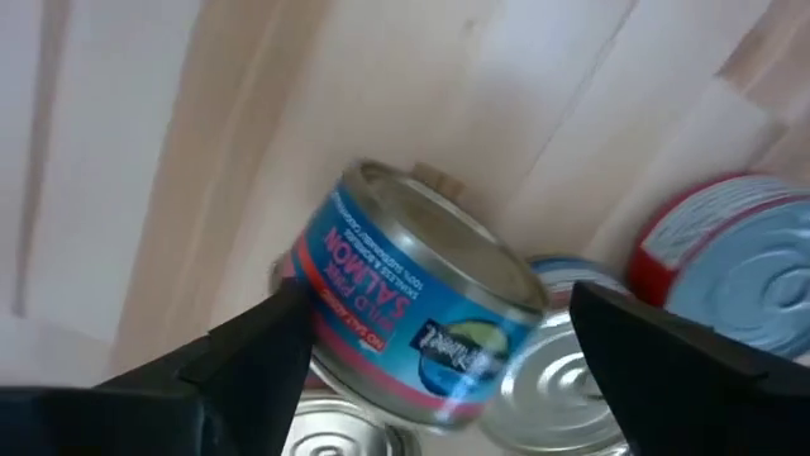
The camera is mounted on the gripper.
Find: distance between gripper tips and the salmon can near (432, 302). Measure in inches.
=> 0.7 in
